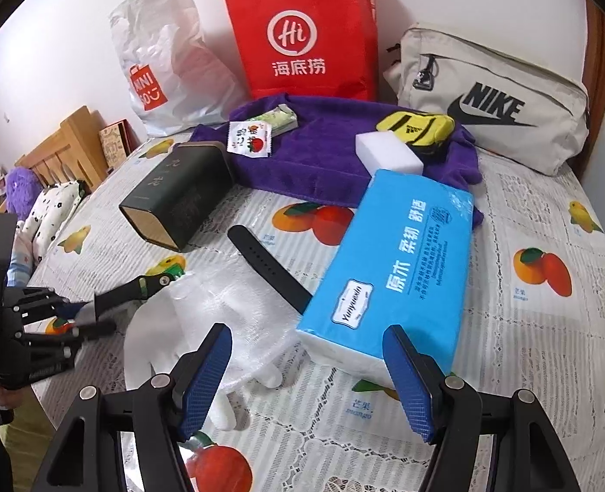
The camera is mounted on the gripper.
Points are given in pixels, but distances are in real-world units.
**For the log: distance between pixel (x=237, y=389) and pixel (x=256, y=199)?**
20.4 cm

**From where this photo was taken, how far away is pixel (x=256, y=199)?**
29.9 cm

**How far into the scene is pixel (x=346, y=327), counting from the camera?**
13.2 cm

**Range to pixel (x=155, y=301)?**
20.0 cm

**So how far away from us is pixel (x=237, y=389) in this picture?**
16.7 cm

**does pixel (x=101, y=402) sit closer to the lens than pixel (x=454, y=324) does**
Yes

